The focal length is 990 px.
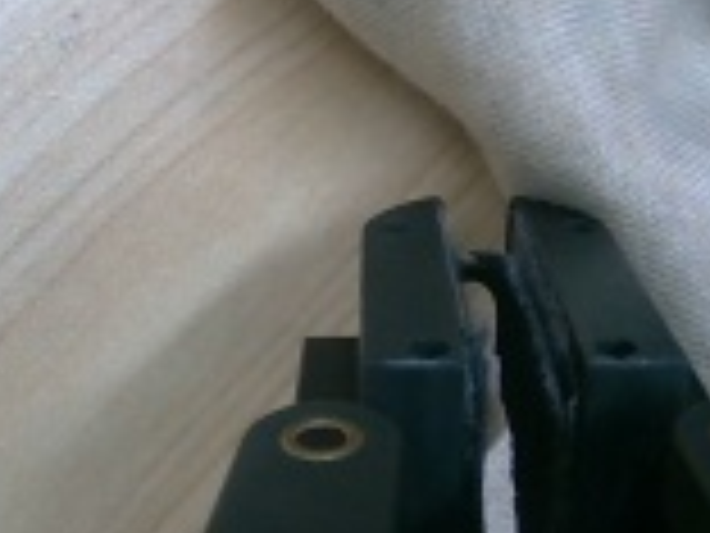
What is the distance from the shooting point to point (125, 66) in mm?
109

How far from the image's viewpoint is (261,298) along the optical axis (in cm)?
10.7

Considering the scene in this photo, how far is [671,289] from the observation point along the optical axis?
9.0cm

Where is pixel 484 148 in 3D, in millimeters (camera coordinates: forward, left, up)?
(96, -13, 11)

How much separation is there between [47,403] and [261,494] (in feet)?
0.15

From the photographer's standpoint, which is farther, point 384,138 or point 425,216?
point 384,138

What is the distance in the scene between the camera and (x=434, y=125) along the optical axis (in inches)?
4.54

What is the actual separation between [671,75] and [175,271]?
0.06 m

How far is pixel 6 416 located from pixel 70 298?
0.044 ft

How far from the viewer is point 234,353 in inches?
4.17

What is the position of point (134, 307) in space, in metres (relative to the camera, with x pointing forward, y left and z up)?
(0.104, 0.023, -0.004)

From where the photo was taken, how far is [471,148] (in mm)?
116

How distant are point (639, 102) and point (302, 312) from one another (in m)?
0.04

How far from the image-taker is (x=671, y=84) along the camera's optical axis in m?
0.10

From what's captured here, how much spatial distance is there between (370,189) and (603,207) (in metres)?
0.03

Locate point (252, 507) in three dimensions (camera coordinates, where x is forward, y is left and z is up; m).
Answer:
(0.060, 0.006, -0.015)

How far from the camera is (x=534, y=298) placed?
0.269ft

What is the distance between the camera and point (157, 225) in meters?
0.11
